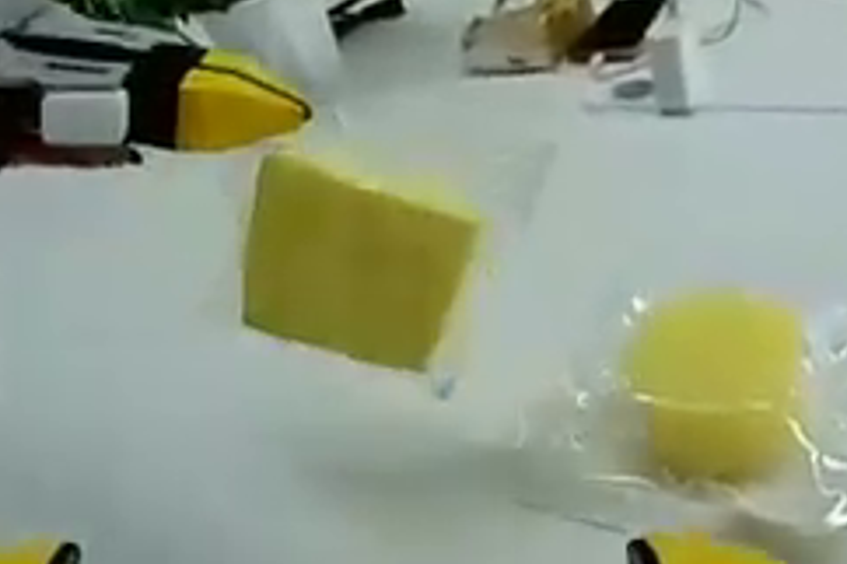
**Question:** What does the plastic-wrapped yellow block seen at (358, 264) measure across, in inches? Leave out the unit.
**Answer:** 3.2

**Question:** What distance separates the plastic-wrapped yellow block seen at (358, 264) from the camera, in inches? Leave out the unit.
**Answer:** 10.9

